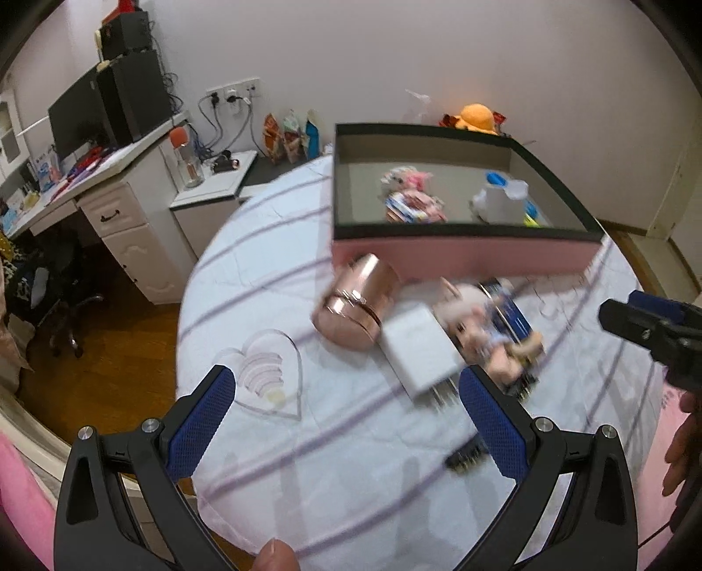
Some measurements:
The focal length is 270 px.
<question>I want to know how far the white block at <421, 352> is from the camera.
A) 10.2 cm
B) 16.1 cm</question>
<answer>B</answer>
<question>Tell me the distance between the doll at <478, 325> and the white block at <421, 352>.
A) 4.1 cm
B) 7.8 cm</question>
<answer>A</answer>
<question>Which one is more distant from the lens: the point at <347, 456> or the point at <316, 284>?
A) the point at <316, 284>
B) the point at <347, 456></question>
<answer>A</answer>
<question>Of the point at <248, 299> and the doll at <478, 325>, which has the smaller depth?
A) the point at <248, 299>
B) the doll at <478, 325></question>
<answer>B</answer>
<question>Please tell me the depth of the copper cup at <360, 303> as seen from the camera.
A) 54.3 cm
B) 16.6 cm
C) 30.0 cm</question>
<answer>B</answer>
